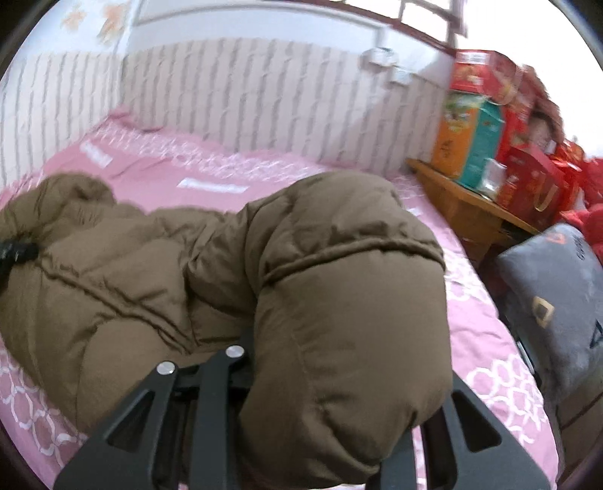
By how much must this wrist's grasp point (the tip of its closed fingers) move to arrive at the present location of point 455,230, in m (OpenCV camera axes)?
(0.590, -0.106, 0.625)

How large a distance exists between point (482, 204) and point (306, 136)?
0.808 meters

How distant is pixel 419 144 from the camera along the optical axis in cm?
97.9

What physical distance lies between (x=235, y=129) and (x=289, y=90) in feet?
1.015

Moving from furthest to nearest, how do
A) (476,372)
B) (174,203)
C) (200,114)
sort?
(200,114) > (174,203) > (476,372)

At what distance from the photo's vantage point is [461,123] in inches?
28.80

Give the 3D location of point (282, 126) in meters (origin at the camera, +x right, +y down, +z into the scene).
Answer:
(-0.089, -0.565, 0.968)

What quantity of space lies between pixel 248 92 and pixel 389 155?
0.739m

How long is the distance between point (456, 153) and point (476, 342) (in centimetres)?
83.8

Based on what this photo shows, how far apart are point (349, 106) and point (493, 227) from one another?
2.780ft

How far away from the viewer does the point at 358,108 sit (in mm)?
917

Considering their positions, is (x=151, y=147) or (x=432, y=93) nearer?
(x=151, y=147)

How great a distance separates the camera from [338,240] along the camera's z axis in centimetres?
9.3

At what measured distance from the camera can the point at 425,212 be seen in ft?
2.449

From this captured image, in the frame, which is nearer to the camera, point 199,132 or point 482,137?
point 482,137

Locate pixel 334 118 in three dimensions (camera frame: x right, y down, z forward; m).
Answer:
(0.150, -0.601, 0.951)

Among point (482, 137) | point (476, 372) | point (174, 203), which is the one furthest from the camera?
point (482, 137)

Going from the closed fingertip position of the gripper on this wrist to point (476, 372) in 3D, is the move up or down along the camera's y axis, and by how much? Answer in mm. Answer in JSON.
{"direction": "down", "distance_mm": 163}

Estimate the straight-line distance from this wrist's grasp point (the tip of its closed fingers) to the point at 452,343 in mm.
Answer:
340

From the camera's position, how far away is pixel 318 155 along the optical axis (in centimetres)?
104.7

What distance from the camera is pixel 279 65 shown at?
31.56 inches

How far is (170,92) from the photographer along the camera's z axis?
816 millimetres

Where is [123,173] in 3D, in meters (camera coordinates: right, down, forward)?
(-0.631, -0.264, 0.611)

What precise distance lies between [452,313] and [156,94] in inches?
56.72

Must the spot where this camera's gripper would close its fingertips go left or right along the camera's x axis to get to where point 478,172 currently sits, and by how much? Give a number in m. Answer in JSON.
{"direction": "right", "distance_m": 0.744}

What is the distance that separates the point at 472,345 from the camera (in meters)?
0.302
